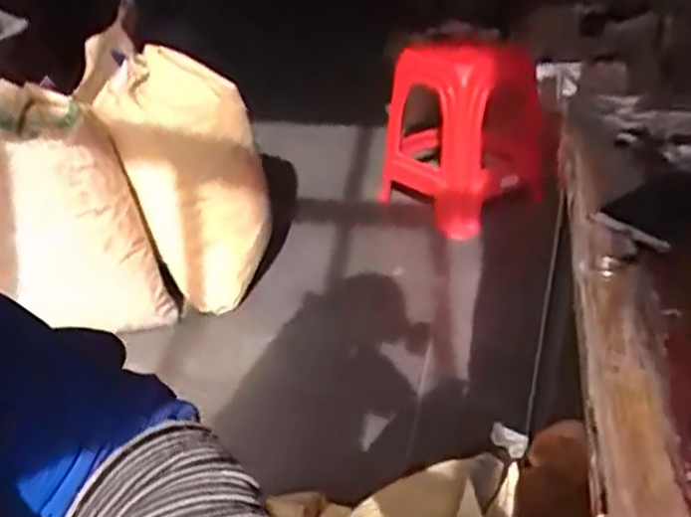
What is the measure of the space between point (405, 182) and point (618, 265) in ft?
5.588

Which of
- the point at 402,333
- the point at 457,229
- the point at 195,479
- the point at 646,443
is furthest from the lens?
the point at 457,229

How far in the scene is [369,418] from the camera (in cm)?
147.9

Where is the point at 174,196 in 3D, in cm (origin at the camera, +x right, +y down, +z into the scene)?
(-39.9, -14.5, 171.1)

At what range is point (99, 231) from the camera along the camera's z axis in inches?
63.64

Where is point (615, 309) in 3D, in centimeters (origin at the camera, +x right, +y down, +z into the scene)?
(20.2, 3.8, 54.7)

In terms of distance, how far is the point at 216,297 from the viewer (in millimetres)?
1784

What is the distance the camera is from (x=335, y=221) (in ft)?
7.243

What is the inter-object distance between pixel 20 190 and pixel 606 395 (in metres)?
1.464

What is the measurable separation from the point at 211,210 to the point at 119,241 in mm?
216

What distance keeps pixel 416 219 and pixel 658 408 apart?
5.866ft

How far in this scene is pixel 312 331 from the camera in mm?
1758

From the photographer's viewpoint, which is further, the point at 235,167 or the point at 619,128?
the point at 235,167

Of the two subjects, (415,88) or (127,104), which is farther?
(415,88)

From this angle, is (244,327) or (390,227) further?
(390,227)

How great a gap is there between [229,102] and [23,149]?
531 millimetres

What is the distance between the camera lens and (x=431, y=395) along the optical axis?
170.4 cm

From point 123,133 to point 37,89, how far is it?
0.752 feet

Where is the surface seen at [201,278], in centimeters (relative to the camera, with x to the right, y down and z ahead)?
(-34.3, 4.9, 174.6)

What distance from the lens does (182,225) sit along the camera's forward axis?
5.645 ft

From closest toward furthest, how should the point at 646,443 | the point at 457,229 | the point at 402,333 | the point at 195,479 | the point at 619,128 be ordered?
the point at 195,479
the point at 646,443
the point at 619,128
the point at 402,333
the point at 457,229

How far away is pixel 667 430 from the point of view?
16.86 inches

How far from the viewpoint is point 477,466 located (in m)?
0.653
